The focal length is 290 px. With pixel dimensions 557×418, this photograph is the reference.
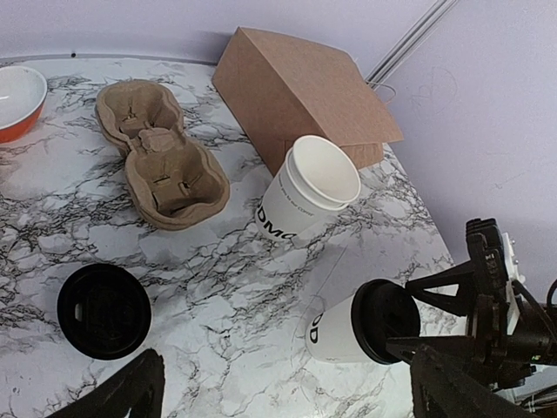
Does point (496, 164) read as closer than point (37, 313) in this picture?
No

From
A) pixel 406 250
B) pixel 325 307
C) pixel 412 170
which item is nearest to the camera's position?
pixel 325 307

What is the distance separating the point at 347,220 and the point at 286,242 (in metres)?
0.137

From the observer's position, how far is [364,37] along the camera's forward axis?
0.628 metres

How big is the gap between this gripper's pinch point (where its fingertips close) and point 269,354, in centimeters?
23.4

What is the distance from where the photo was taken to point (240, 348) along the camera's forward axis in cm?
29.1

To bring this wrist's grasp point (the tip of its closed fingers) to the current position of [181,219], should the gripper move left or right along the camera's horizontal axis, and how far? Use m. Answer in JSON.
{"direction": "left", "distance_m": 0.099}

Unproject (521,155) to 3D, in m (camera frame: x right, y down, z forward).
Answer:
(0.544, -0.135, 0.512)

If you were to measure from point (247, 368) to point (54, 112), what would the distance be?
1.339ft

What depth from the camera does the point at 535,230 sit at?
50.2 centimetres

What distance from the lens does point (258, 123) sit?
0.432 meters

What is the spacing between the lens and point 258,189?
41.7cm

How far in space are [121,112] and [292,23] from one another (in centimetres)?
40.7

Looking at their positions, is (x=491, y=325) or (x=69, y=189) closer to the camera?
(x=491, y=325)

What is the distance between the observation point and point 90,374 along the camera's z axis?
0.662ft

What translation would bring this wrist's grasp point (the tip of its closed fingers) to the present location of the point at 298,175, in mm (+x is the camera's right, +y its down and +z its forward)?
(14, -91, 192)

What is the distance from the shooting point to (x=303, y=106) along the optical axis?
36.4cm

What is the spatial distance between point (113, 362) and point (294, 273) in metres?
0.242

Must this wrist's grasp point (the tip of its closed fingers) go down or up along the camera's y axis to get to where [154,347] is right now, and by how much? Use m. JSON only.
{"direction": "down", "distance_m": 0.076}

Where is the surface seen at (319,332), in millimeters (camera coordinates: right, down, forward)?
(39, 128, 302)

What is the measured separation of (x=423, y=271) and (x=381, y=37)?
58.6 centimetres

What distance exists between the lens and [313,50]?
1.628ft

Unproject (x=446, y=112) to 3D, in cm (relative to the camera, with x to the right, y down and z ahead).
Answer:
(41.7, -26.2, 64.8)

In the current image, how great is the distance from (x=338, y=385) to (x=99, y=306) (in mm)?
287

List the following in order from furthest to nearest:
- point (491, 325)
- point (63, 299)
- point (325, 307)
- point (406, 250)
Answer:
point (406, 250), point (325, 307), point (63, 299), point (491, 325)

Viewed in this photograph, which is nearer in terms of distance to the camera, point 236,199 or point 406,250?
point 236,199

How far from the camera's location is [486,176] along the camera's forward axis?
59.1 centimetres
